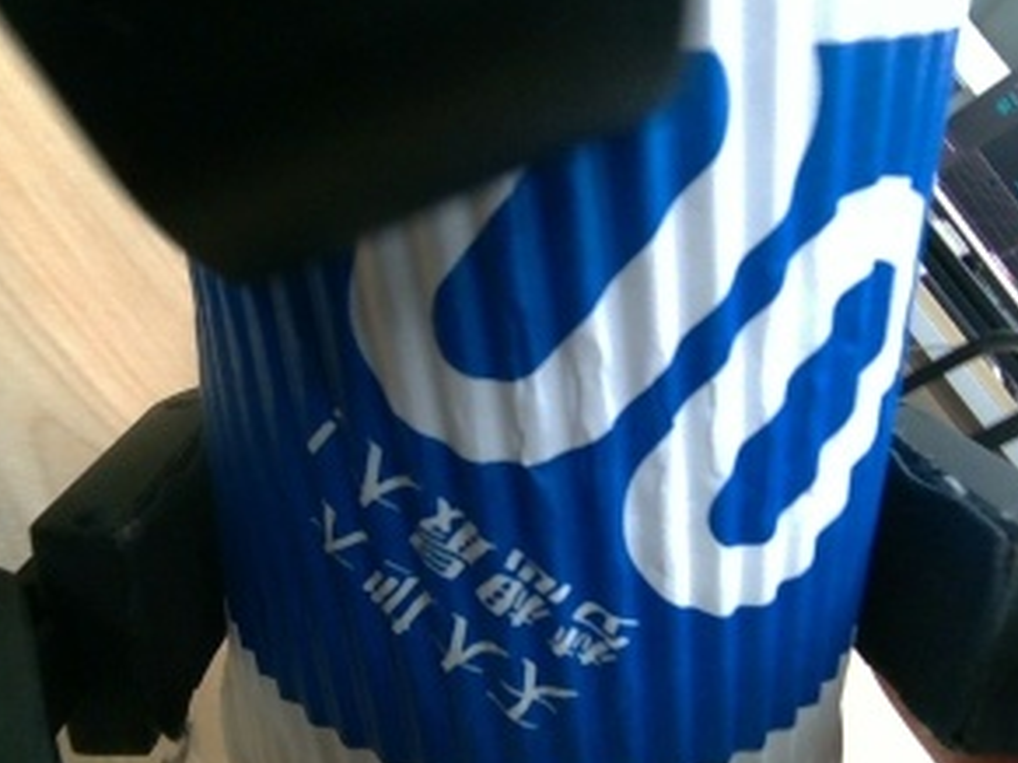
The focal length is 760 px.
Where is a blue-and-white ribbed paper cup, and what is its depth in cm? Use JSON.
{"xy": [550, 404], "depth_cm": 4.9}
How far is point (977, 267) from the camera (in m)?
1.65
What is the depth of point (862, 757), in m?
0.28
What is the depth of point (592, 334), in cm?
4.8
